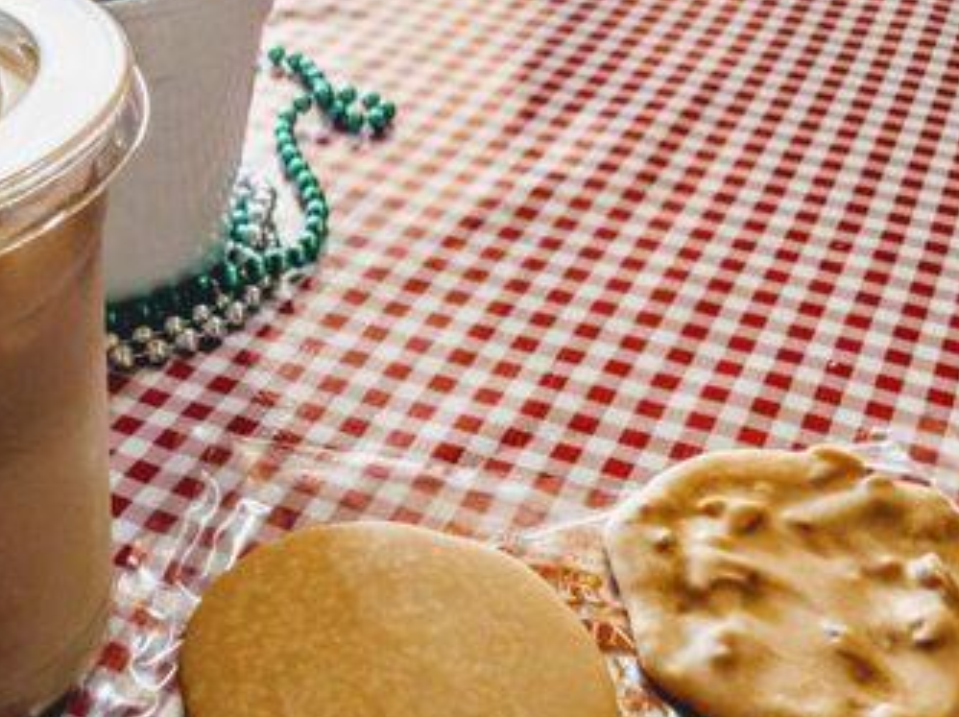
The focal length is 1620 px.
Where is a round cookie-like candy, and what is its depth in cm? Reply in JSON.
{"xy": [395, 689], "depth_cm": 32.1}
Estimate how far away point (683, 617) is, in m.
0.335
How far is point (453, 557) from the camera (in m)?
0.349
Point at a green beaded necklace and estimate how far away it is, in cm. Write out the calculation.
Position in the image: (246, 237)
Endpoints: (128, 372), (355, 90)
Span in the image = sqrt((355 - 128)^2 + (372 - 90)^2) = 362 px
Real span ≈ 9.7 cm
Distance from the camera = focal length * real span / span in the image = 1620 * 9.7 / 362 = 43.4 cm
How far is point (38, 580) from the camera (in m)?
0.304
